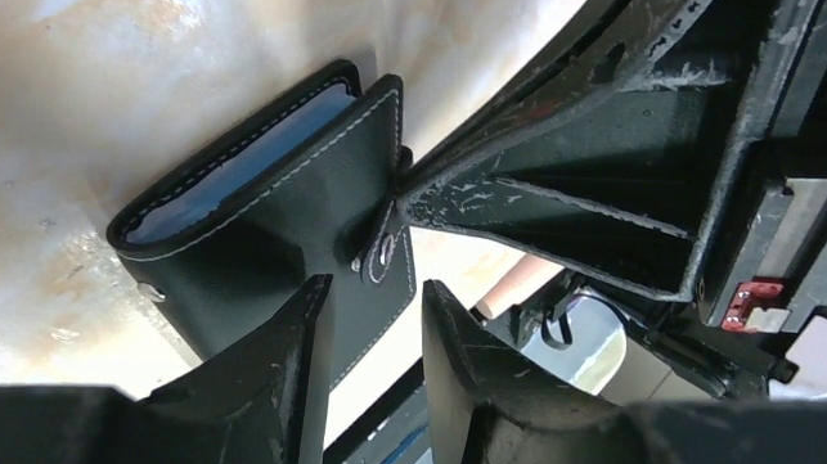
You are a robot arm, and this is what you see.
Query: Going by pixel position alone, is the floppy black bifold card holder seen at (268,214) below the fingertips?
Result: no
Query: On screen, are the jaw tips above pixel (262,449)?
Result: yes
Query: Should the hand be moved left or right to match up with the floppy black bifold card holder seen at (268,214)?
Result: left
